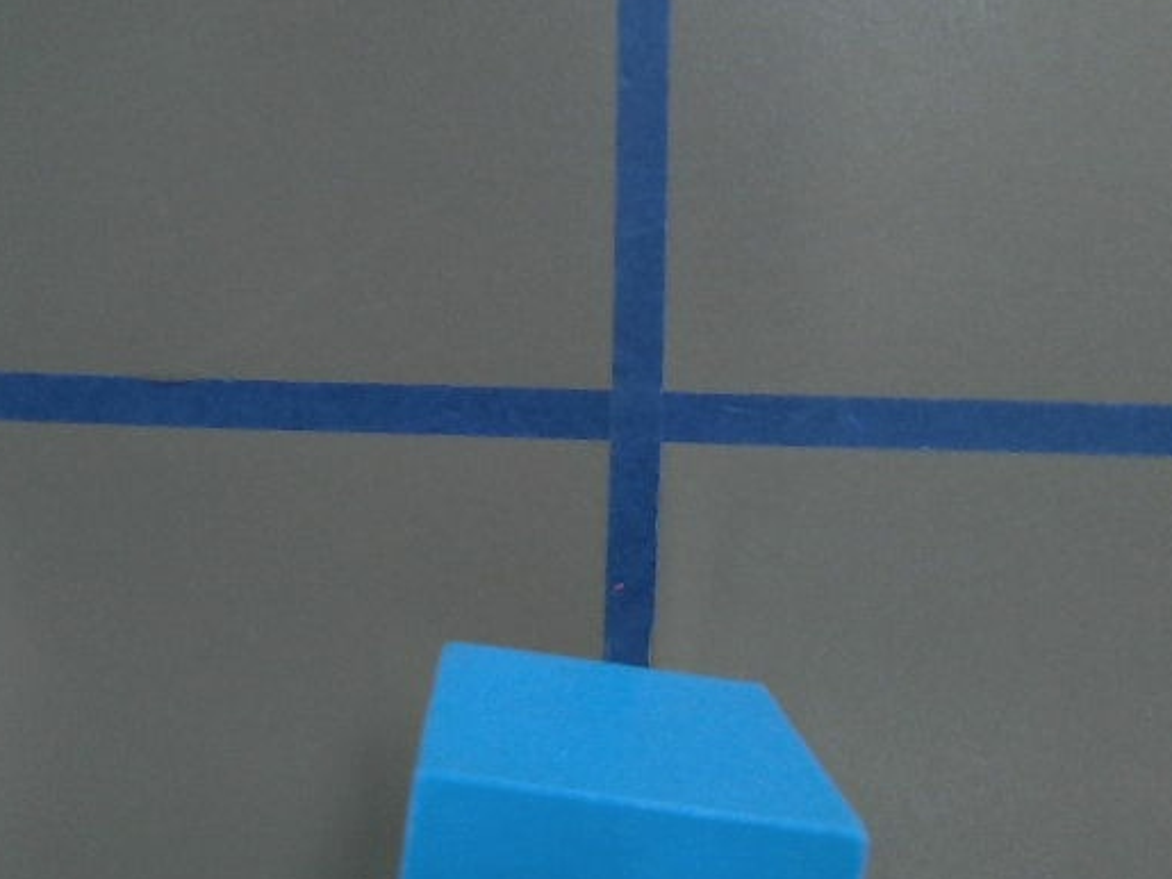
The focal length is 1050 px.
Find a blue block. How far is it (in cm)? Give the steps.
Position in the image: (631, 832)
Endpoints: (408, 820), (862, 877)
Size in pixels = sqrt((862 - 408)^2 + (877 - 820)^2) = 458 px
Actual size: about 5.1 cm
Depth = focal length * actual size / size in pixels = 1050 * 5.1 / 458 = 11.7 cm
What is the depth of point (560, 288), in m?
0.207
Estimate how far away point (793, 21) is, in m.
0.202
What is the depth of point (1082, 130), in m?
0.199
